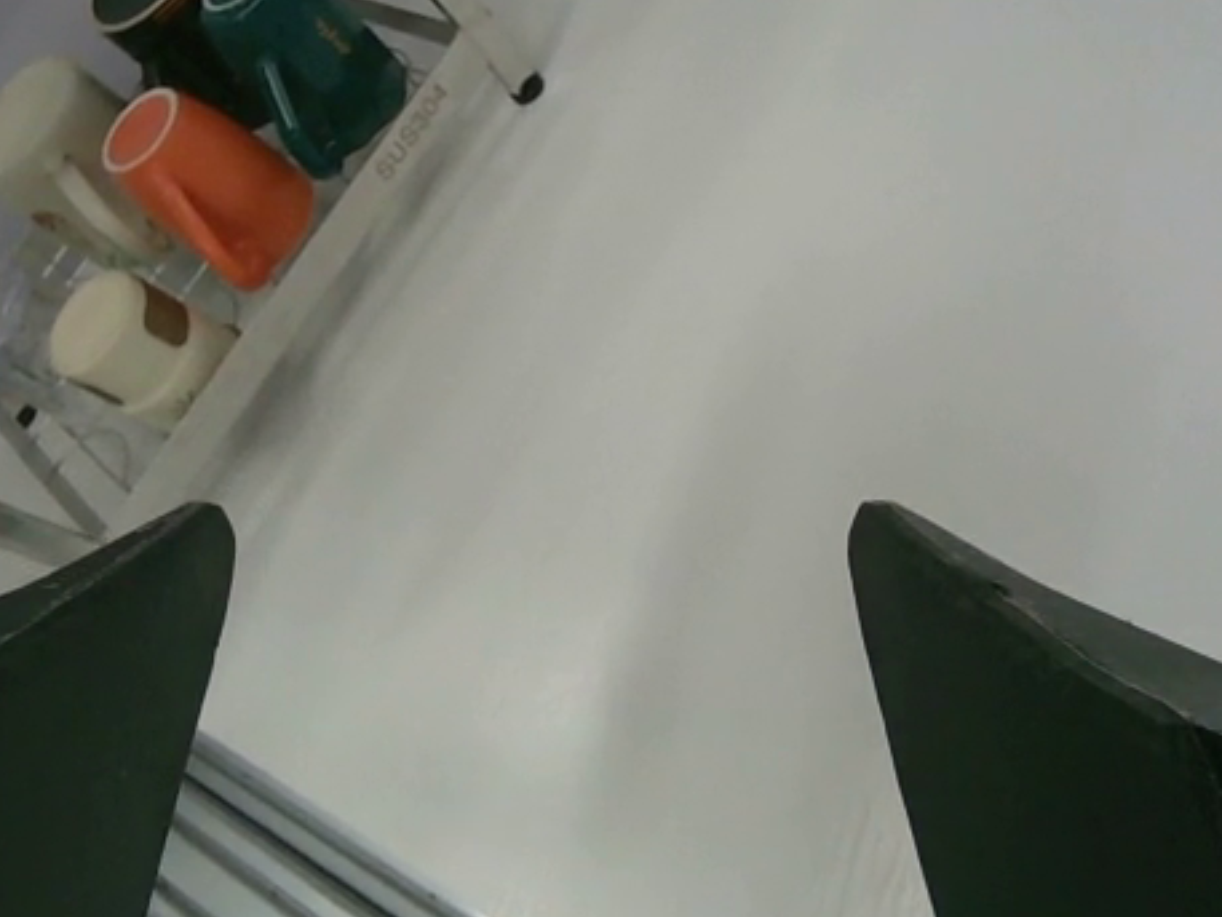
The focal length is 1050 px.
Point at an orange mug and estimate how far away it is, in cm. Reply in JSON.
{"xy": [228, 193], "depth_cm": 59.8}
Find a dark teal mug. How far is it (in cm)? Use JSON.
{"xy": [276, 20], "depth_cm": 57.6}
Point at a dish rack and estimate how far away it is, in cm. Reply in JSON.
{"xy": [461, 46], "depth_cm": 60.8}
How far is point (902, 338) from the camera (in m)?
0.478
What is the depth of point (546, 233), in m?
0.613
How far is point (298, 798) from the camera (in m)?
0.538
